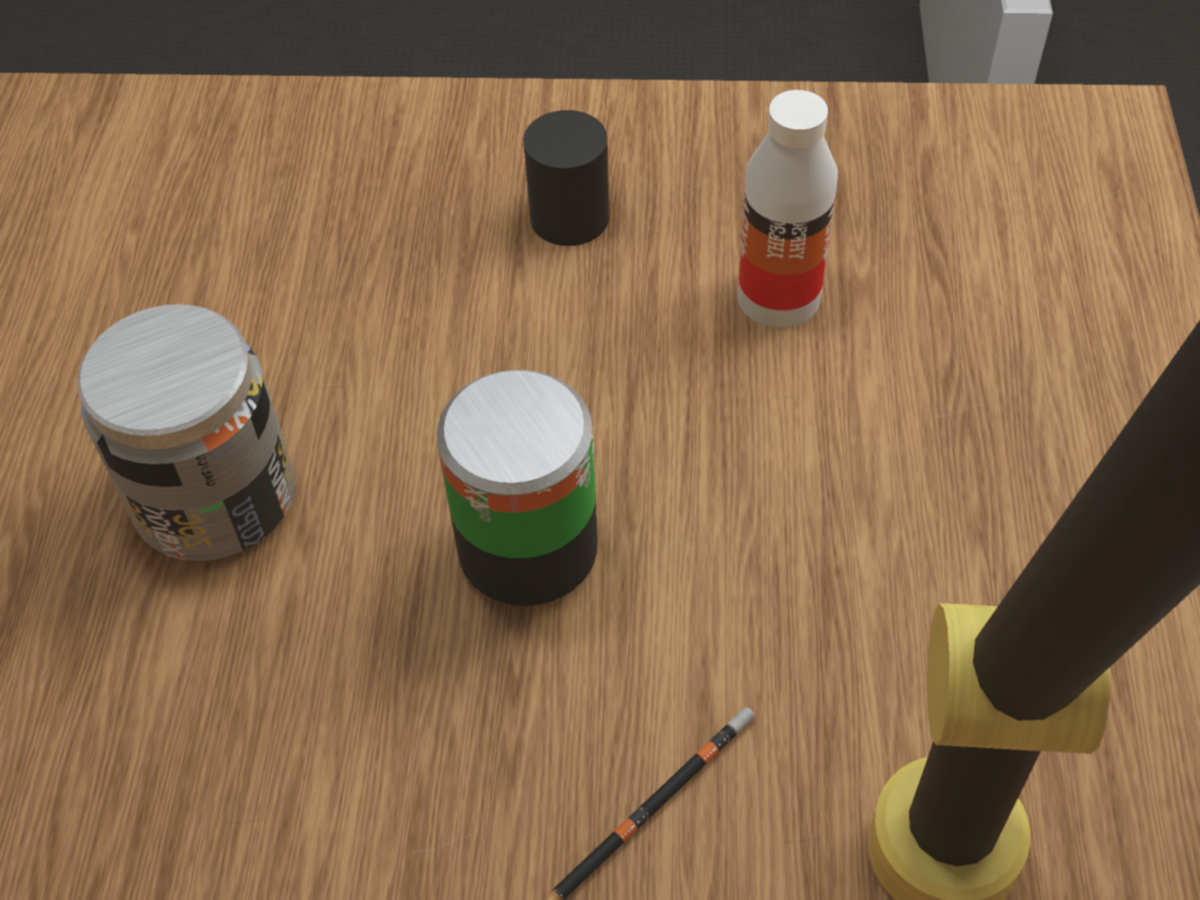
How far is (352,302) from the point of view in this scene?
0.916 m

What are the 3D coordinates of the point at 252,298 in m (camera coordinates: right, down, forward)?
(-0.209, -0.091, 0.920)

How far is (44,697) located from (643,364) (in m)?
0.369

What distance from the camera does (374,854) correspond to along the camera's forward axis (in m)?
0.713

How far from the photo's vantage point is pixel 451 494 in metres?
0.732

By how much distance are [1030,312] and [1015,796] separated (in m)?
0.368

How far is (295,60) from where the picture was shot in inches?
96.96

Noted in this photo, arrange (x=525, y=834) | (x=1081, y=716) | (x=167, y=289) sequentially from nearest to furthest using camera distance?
(x=1081, y=716) → (x=525, y=834) → (x=167, y=289)

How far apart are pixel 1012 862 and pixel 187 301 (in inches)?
22.28

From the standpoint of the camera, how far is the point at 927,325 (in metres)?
0.895

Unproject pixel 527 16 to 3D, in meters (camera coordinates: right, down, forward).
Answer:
(-0.119, -0.714, 2.514)

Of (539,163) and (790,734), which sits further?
(539,163)

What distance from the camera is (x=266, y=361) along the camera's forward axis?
0.891 m

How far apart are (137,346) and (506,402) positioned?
0.186 meters

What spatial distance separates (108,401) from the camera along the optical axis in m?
0.730

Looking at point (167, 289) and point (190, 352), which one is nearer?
point (190, 352)

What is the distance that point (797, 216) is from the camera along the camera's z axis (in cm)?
82.3
